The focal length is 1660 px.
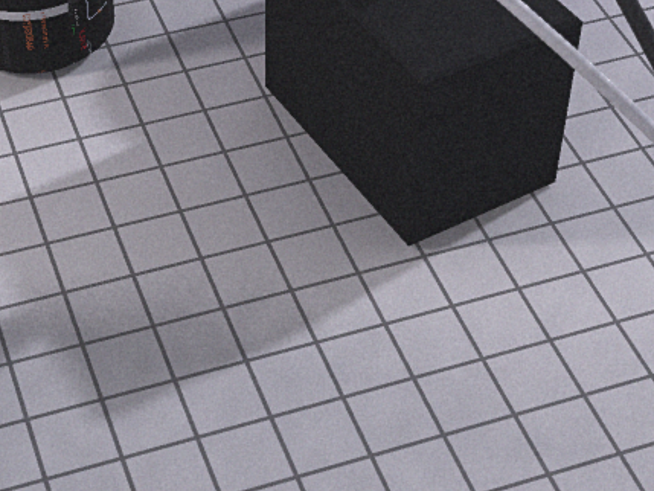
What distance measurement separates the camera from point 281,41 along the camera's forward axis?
741 mm

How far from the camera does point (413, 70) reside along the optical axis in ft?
2.118

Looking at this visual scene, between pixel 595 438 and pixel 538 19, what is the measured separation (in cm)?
18.1

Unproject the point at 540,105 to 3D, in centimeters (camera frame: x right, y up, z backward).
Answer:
(8.9, 5.8, -69.3)

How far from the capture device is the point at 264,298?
686 mm

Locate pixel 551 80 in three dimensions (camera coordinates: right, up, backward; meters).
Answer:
(0.092, 0.068, -0.685)

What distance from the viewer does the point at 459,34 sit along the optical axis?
2.168 feet

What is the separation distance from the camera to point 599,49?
31.65 inches

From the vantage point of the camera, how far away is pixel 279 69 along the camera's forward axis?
2.474 feet

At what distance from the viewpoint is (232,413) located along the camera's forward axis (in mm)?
644

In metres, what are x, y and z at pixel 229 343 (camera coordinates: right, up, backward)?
(-0.039, -0.040, -0.669)

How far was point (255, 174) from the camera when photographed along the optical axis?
737 mm

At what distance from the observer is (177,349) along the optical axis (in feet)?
2.184
